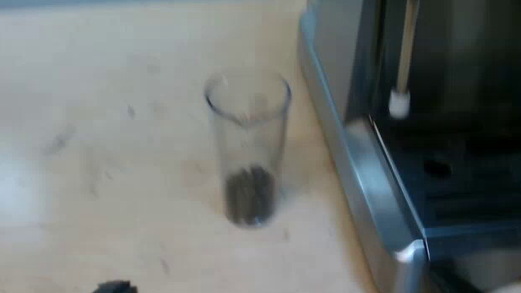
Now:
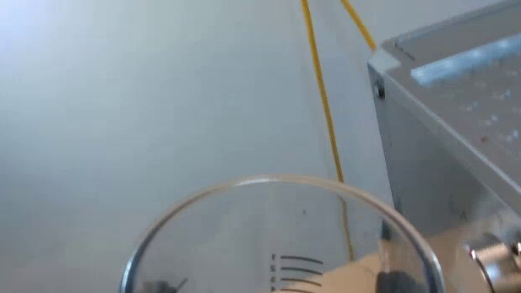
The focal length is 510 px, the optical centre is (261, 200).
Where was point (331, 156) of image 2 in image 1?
out of view
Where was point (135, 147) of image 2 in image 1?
out of view
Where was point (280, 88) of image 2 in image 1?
out of view
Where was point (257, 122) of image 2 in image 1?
out of view
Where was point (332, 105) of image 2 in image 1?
out of view
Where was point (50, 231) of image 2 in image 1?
out of view
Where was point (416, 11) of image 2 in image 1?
out of view
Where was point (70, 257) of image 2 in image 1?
out of view
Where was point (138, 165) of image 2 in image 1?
out of view
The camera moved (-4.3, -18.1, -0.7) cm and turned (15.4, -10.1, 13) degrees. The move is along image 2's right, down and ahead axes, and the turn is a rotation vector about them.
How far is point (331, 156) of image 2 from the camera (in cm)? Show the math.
In image 1: out of view, so can't triangulate
Estimated depth: about 108.4 cm
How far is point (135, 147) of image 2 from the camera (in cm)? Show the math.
In image 1: out of view, so can't triangulate
Estimated depth: about 99.3 cm
